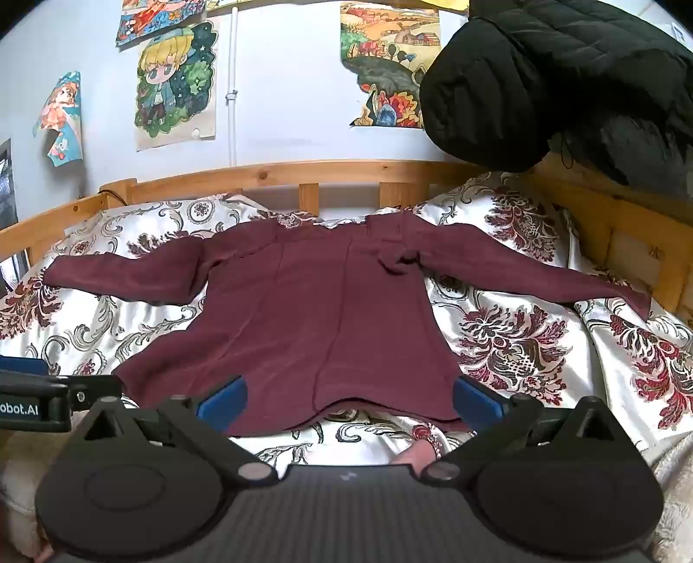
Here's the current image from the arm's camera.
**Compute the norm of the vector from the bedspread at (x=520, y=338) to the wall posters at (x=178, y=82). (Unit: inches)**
roughly 38.5 inches

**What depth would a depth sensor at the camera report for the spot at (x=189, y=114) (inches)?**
roughly 26.7 inches

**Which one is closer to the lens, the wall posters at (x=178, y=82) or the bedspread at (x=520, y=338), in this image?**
the bedspread

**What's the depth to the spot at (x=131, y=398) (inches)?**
roughly 10.7 inches

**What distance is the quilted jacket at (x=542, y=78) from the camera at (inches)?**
roughly 13.6 inches

